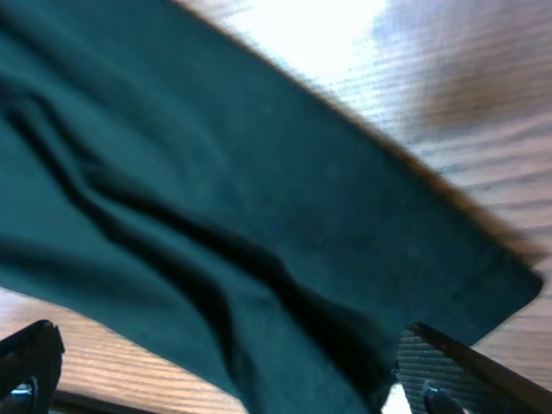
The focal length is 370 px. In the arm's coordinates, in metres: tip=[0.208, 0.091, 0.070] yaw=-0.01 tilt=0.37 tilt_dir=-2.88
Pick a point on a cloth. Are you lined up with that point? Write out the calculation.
Cloth: at (110, 171)
Where the gripper would land: (294, 199)
Gap right in the picture ≈ -0.094 m
Gap up in the picture ≈ -0.003 m
Picture right, in the arm's axes = (cos(yaw), sin(yaw)) = (cos(-0.01), sin(-0.01)) = (1.000, -0.010)
Picture up, in the arm's axes = (-sin(yaw), cos(yaw)) = (0.010, 1.000)
Move = gap right × picture right + gap up × picture up = -0.094 × (1.000, -0.010) + (-0.003) × (0.010, 1.000) = (-0.094, -0.002) m
Goal = tip + move = (0.208, 0.091) + (-0.094, -0.002) = (0.114, 0.089) m
Length of the move = √((-0.094)² + (-0.002)²) = 0.094 m
Lined up (within 0.02 m)? 0.094 ≥ 0.02, so no
